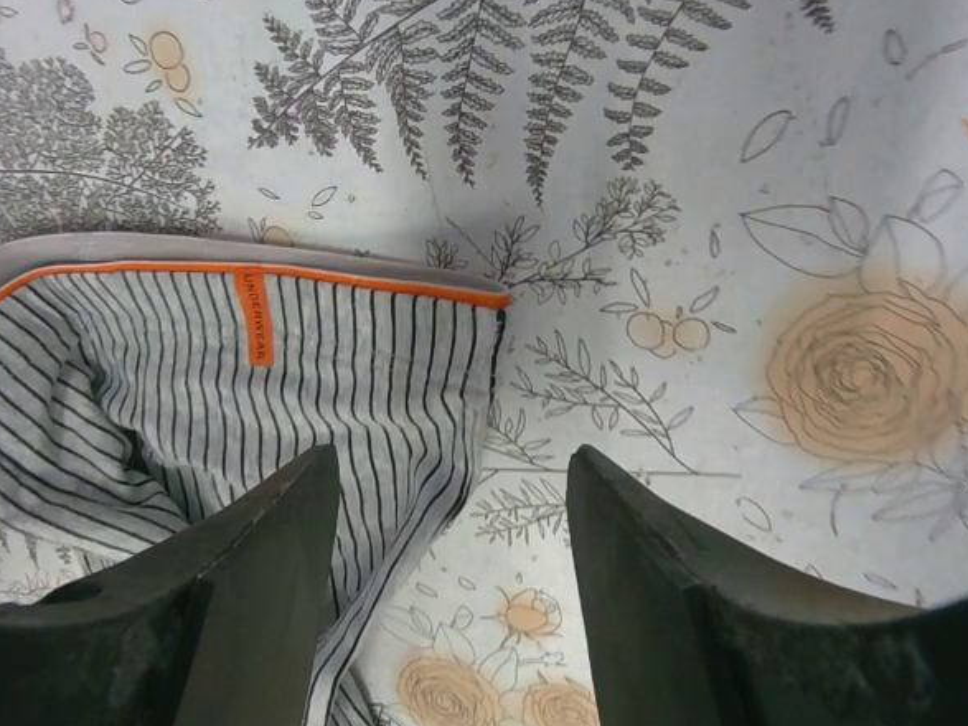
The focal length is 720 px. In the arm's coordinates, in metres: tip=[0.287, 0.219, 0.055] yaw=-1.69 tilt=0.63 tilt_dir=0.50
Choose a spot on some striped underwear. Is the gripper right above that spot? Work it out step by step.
Striped underwear: pixel (119, 368)
Where the gripper would land: (520, 378)
Offset right in the image ≈ -0.137 m
Offset up in the image ≈ -0.013 m
Image right, in the arm's axes = (cos(yaw), sin(yaw)) = (cos(-1.69), sin(-1.69)) = (-0.119, -0.993)
Image up, in the arm's axes = (-sin(yaw), cos(yaw)) = (0.993, -0.119)
Move = offset right * image right + offset up * image up = -0.137 * (-0.119, -0.993) + (-0.013) * (0.993, -0.119) = (0.003, 0.138) m
New position = tip + move = (0.287, 0.219) + (0.003, 0.138) = (0.290, 0.357) m
Distance to move = sqrt(0.003^2 + 0.138^2) = 0.138 m
Lined up (within 0.02 m)? 0.138 >= 0.02, so no
